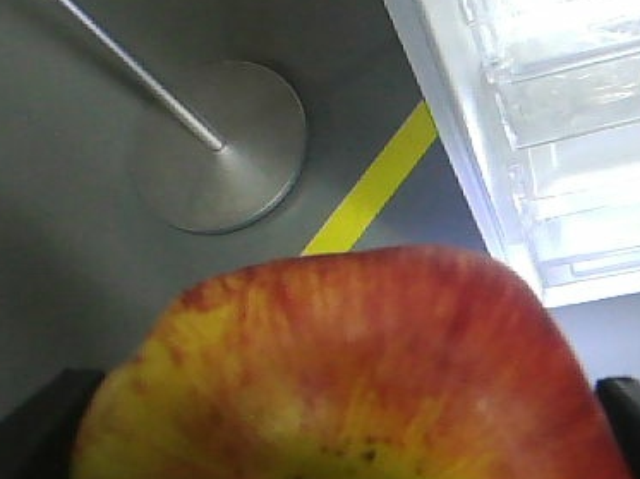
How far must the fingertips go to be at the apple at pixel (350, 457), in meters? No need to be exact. 0.03m
